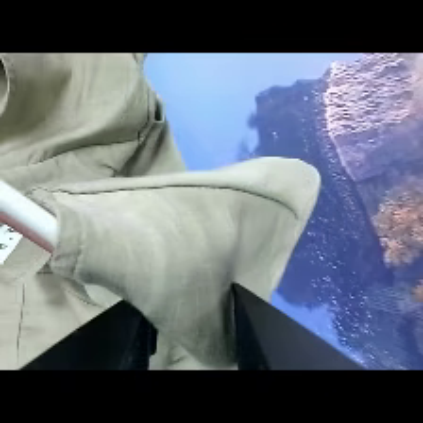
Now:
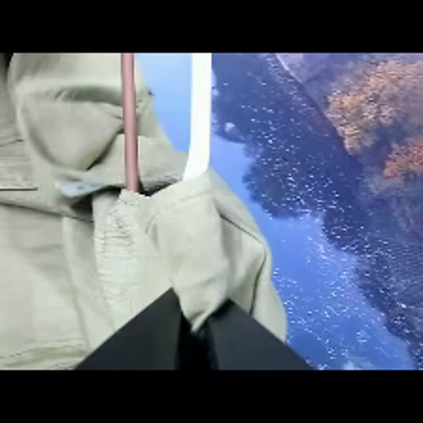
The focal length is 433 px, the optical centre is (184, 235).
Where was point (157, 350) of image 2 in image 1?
on the gripper
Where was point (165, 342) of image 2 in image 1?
on the gripper
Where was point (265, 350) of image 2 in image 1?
on the gripper
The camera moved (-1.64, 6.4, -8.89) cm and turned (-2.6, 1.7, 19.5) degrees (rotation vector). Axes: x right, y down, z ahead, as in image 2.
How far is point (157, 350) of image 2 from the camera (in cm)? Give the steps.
Match in image 1: it moves with the camera, so can't triangulate
Depth by eye ≈ 13.1 cm
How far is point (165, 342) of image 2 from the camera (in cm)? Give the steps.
Match in image 1: it moves with the camera, so can't triangulate
Depth by eye ≈ 13.7 cm
